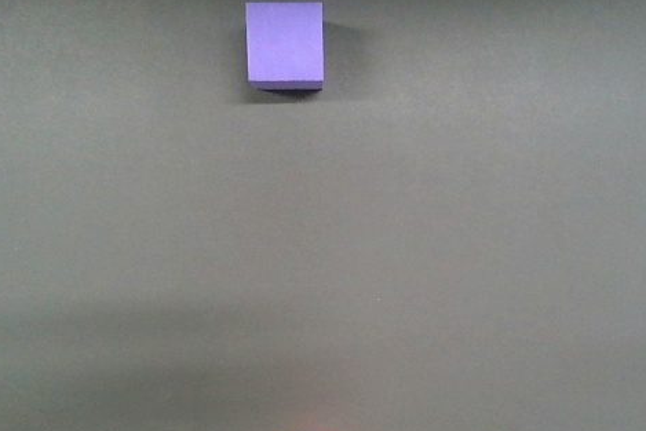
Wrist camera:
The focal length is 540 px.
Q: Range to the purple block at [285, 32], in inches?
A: 16.9 in.
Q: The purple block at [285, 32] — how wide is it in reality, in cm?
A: 6.1 cm or so.
